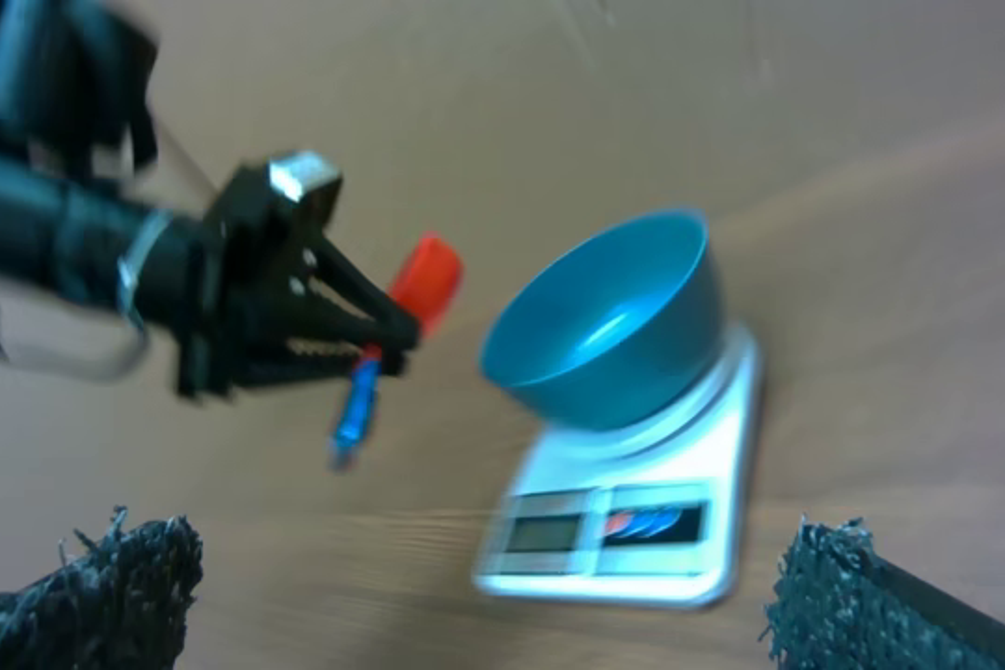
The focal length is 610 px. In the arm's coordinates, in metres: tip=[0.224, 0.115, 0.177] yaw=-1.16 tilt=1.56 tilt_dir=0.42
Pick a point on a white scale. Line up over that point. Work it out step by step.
White scale: pixel (615, 531)
Where the gripper would land: below the image
Error right in the image ≈ -0.036 m
Error up in the image ≈ 0.178 m
Image right, in the arm's axes = (cos(yaw), sin(yaw)) = (cos(-1.16), sin(-1.16)) = (0.399, -0.917)
Image up, in the arm's axes = (-sin(yaw), cos(yaw)) = (0.917, 0.399)
Move = error right × image right + error up × image up = -0.036 × (0.399, -0.917) + 0.178 × (0.917, 0.399) = (0.149, 0.104) m
Goal = tip + move = (0.224, 0.115) + (0.149, 0.104) = (0.373, 0.219) m
Distance to move = √(0.149² + 0.104²) = 0.182 m
Lined up before moving (within 0.02 m)? 0.182 ≥ 0.02, so no
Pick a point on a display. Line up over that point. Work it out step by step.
Display: pixel (544, 533)
Where the gripper would land: below the image
Error right in the image ≈ -0.080 m
Error up in the image ≈ 0.203 m
Image right, in the arm's axes = (cos(yaw), sin(yaw)) = (cos(-1.16), sin(-1.16)) = (0.399, -0.917)
Image up, in the arm's axes = (-sin(yaw), cos(yaw)) = (0.917, 0.399)
Move = error right × image right + error up × image up = -0.080 × (0.399, -0.917) + 0.203 × (0.917, 0.399) = (0.154, 0.154) m
Goal = tip + move = (0.224, 0.115) + (0.154, 0.154) = (0.378, 0.269) m
Distance to move = √(0.154² + 0.154²) = 0.218 m
Lined up before moving (within 0.02 m)? 0.218 ≥ 0.02, so no
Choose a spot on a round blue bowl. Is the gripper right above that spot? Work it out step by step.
Round blue bowl: pixel (618, 373)
Where the gripper would land: below the image
Error right in the image ≈ 0.008 m
Error up in the image ≈ 0.210 m
Image right, in the arm's axes = (cos(yaw), sin(yaw)) = (cos(-1.16), sin(-1.16)) = (0.399, -0.917)
Image up, in the arm's axes = (-sin(yaw), cos(yaw)) = (0.917, 0.399)
Move = error right × image right + error up × image up = 0.008 × (0.399, -0.917) + 0.210 × (0.917, 0.399) = (0.196, 0.076) m
Goal = tip + move = (0.224, 0.115) + (0.196, 0.076) = (0.420, 0.191) m
Distance to move = √(0.196² + 0.076²) = 0.210 m
Lined up (within 0.02 m)? 0.210 ≥ 0.02, so no
